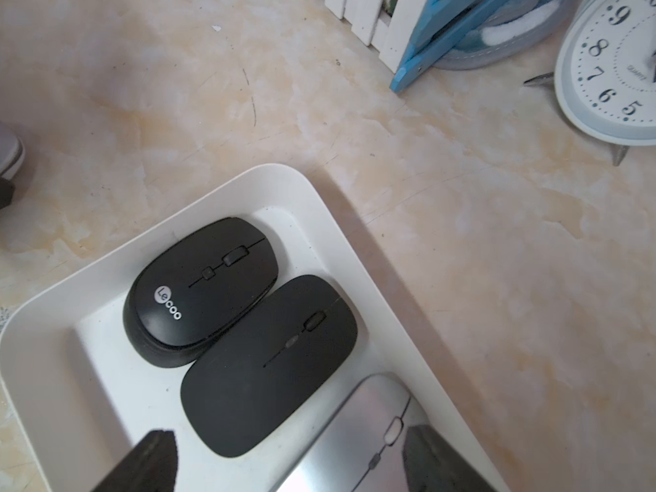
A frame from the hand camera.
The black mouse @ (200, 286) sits 11 cm from the gripper's fingertips.
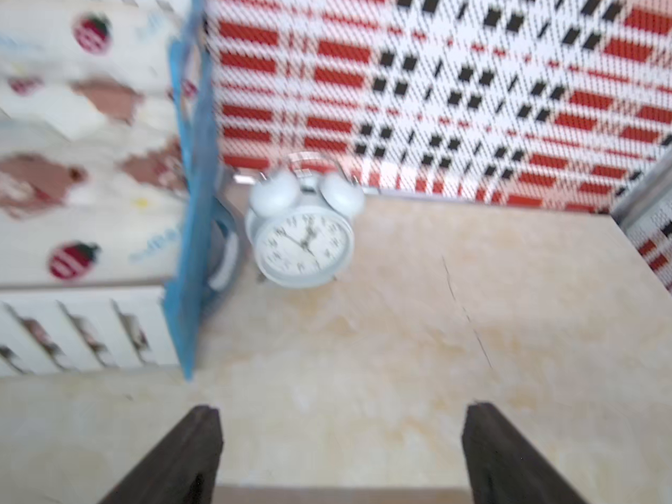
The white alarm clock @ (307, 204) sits 25 cm from the gripper's fingertips.
